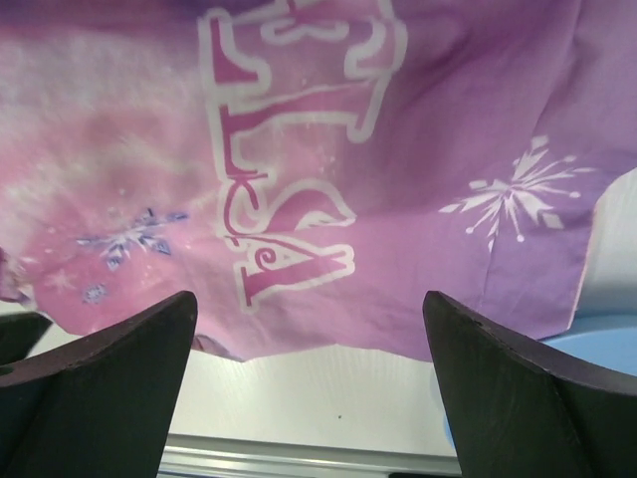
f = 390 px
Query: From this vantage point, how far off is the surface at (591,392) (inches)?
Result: 2.3
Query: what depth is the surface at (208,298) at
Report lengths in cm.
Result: 26.5
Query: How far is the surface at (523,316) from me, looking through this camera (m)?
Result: 0.229
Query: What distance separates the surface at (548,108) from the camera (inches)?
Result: 6.0
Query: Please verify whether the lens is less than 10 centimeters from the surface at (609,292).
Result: No
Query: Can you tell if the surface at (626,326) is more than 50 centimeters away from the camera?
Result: No
